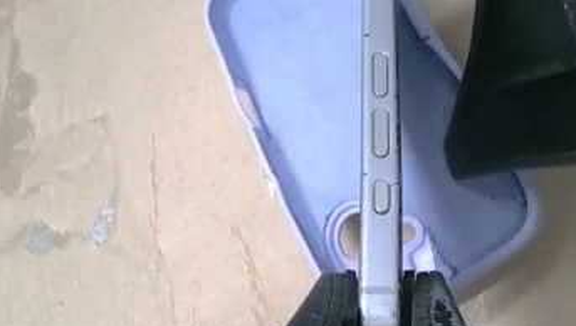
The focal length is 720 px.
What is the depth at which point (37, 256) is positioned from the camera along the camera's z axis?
34.6cm

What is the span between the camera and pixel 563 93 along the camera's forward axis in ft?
0.553

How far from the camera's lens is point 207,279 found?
0.293 metres

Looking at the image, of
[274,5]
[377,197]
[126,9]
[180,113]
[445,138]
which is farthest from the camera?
[126,9]

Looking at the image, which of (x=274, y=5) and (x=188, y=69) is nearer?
(x=274, y=5)

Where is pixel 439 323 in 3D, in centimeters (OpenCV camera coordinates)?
(2.3, 2.4, 10.7)

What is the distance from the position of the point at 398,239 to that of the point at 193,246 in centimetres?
18.1

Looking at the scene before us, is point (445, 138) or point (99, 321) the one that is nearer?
point (445, 138)

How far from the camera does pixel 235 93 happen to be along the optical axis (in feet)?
0.894

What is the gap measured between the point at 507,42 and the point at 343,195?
8.6 centimetres

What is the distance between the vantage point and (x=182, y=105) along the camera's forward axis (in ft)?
1.020

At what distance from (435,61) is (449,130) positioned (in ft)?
0.078

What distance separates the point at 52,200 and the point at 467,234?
0.202 metres

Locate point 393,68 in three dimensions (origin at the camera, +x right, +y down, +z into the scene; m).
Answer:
(0.021, -0.019, 0.142)

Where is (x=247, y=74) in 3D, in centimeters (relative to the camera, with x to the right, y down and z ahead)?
(-1.4, -3.3, 28.0)

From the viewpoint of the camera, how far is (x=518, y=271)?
0.740ft

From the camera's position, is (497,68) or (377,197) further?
(497,68)

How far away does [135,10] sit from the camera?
0.331 metres

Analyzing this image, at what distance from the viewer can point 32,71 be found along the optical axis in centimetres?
36.2

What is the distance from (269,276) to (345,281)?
0.144 m

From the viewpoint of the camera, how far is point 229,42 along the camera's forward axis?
0.286 meters

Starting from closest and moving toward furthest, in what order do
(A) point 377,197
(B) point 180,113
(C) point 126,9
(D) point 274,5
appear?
(A) point 377,197
(D) point 274,5
(B) point 180,113
(C) point 126,9

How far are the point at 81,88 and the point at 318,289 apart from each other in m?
0.240
